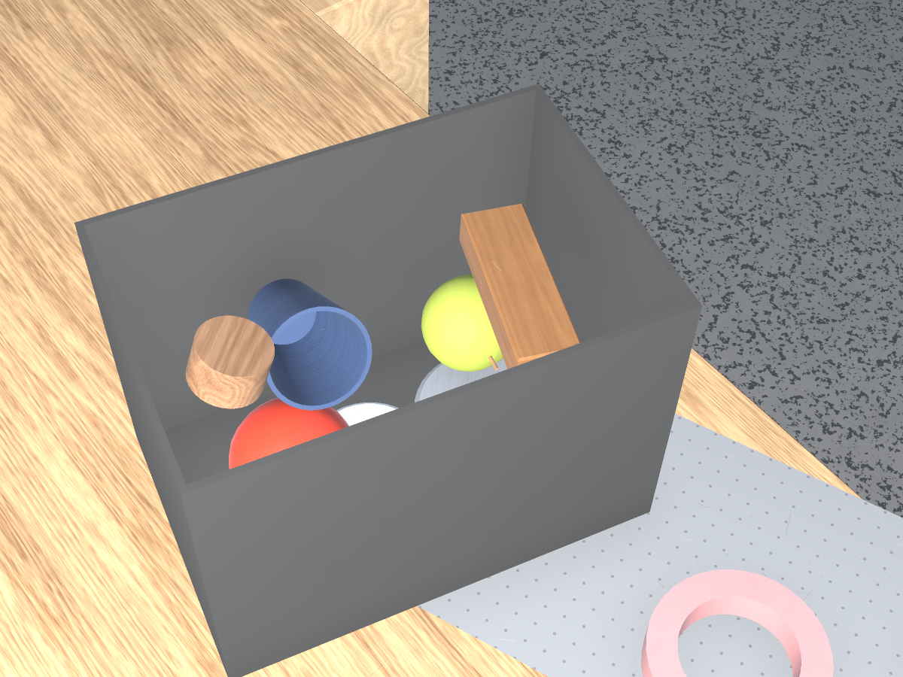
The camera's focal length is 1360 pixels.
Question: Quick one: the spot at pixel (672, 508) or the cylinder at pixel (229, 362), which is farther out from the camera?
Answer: spot at pixel (672, 508)

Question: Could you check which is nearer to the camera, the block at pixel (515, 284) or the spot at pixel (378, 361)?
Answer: block at pixel (515, 284)

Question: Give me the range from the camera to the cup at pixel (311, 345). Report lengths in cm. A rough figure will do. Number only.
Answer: 89

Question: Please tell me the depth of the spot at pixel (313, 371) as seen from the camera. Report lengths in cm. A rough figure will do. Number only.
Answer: 87

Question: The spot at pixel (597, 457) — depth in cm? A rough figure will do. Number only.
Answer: 84

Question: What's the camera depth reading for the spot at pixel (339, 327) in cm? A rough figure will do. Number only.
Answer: 87

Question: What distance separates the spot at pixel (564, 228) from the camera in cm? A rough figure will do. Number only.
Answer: 89

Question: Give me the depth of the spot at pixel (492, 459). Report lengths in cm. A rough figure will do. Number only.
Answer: 78

